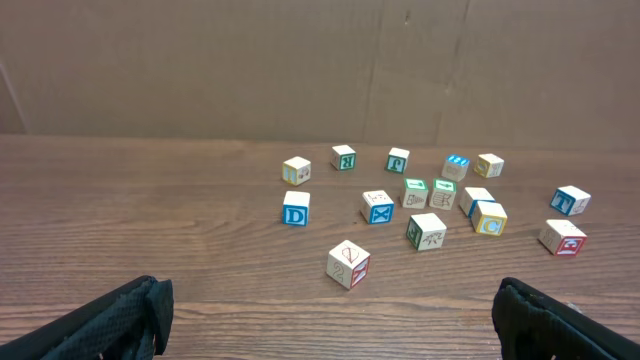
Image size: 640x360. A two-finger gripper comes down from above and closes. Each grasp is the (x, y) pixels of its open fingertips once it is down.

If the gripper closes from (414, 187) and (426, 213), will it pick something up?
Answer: Yes

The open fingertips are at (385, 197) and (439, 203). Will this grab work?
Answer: No

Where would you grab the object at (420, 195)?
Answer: [[394, 187], [416, 211]]

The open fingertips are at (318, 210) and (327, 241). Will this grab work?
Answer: No

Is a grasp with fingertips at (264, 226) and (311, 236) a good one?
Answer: No

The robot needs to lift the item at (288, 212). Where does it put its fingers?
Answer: [[276, 212], [317, 215]]

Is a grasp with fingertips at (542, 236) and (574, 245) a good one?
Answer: No

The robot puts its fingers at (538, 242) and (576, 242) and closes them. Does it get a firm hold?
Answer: Yes

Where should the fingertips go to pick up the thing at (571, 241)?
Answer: [[529, 233], [588, 249]]

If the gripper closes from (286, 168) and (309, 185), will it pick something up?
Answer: Yes

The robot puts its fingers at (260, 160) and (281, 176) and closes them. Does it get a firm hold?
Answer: No

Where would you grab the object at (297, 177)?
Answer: [[273, 173], [319, 179]]

